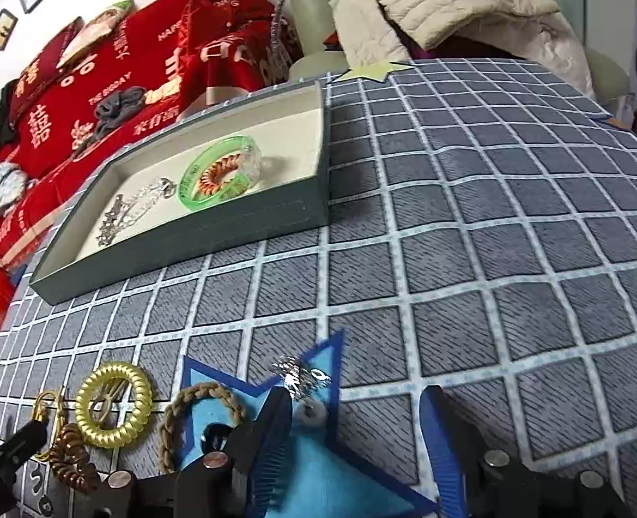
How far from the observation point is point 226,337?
0.165 meters

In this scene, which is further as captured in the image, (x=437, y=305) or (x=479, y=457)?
(x=437, y=305)

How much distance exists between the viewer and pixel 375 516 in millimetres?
92

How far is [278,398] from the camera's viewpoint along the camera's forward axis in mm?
106

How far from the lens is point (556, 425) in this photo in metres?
0.092

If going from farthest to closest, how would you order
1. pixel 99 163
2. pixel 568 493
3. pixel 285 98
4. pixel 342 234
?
pixel 99 163
pixel 285 98
pixel 342 234
pixel 568 493

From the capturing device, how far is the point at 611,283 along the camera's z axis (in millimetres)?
124

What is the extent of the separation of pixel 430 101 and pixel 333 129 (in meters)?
0.106

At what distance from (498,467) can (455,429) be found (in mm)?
20

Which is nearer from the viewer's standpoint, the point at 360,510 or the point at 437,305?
the point at 360,510

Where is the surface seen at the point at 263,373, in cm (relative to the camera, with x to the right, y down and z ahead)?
(-2.6, 5.1, 14.6)

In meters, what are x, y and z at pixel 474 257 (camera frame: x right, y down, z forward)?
(0.079, -0.003, 0.157)

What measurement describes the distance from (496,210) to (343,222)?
3.62 inches

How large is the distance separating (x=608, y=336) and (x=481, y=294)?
68 millimetres

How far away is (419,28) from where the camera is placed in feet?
1.677

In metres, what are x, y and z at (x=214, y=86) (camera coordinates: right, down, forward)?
(-0.308, -0.508, 0.852)

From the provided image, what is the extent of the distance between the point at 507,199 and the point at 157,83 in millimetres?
1660

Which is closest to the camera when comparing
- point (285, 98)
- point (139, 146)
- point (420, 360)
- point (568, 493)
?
point (568, 493)

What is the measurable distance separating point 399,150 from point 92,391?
10.42 inches

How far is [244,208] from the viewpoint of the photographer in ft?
0.625

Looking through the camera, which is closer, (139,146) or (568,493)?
(568,493)

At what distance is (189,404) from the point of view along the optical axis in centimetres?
14.4

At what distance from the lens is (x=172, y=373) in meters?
0.160
